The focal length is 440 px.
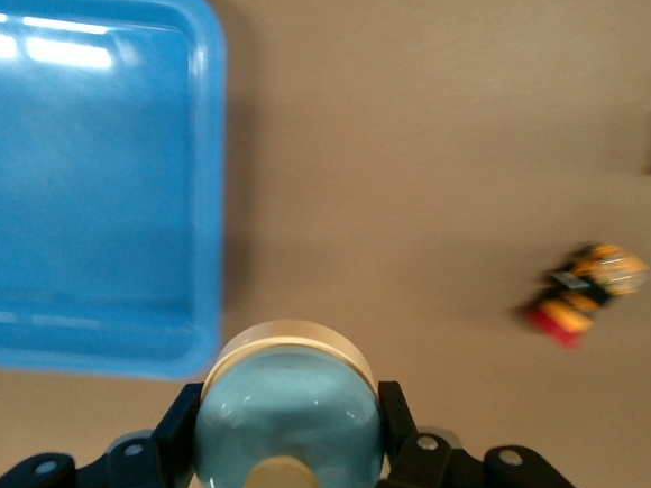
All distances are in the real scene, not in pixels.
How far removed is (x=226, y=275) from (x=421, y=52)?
0.21 metres

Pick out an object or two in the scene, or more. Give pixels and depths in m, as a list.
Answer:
- blue bell (289, 414): 0.122 m

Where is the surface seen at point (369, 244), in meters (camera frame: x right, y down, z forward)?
(0.032, 0.000, 0.320)

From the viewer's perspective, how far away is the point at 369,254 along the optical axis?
323 millimetres

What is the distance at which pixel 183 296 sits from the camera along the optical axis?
0.33m

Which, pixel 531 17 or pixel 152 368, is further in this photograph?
pixel 152 368

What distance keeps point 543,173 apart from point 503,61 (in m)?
0.08

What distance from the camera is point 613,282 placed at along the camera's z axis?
0.30 m

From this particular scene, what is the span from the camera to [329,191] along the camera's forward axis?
1.002 ft

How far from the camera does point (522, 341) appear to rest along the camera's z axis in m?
0.35

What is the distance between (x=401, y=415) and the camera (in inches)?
5.11

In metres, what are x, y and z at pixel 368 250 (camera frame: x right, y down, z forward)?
(0.032, 0.005, 0.322)

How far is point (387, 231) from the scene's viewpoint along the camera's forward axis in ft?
1.04

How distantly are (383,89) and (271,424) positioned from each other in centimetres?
22.8

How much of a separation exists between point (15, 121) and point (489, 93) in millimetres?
314

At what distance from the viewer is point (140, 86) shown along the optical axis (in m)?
0.28

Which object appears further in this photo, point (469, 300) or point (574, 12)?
point (469, 300)

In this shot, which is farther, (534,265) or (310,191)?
(534,265)
